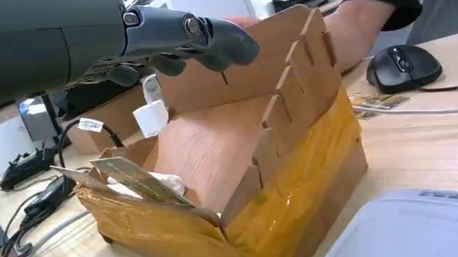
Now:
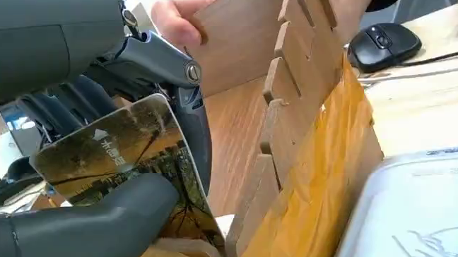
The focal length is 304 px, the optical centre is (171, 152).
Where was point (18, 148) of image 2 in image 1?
[27, 133]
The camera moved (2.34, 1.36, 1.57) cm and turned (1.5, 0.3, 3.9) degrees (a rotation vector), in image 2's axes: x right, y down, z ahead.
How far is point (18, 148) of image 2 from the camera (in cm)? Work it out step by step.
Match in image 1: (27, 133)
Lens distortion: small
Corrected for the turn = (27, 133) rotated by (-1.5, -0.3, -3.9) degrees = (24, 151)
Shift in x = 24 - 18 = 6 px, too small to triangulate
Depth ≈ 139.8 cm
